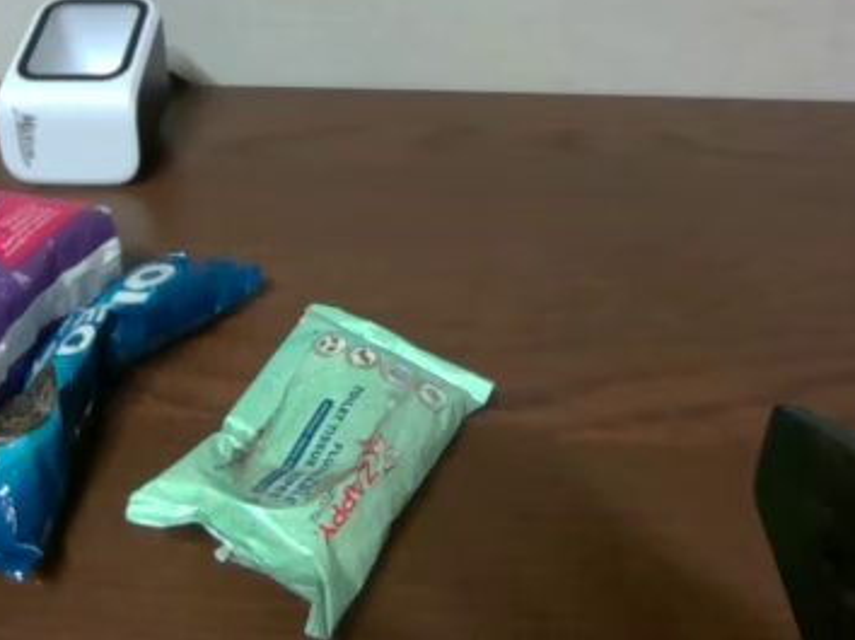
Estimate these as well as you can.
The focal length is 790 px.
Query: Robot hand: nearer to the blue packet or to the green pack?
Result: The green pack.
